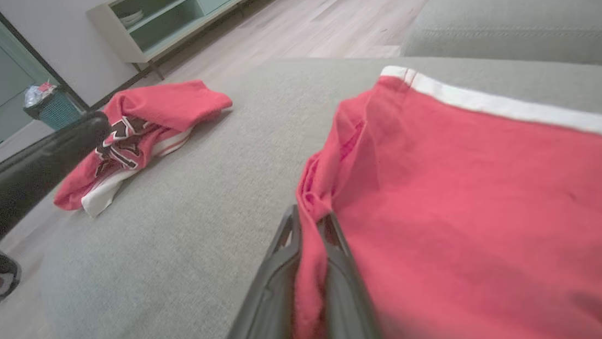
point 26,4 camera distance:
1.52 m
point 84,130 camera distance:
0.18 m
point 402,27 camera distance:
1.28 m
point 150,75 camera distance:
2.06 m
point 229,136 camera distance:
0.33 m
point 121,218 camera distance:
0.30 m
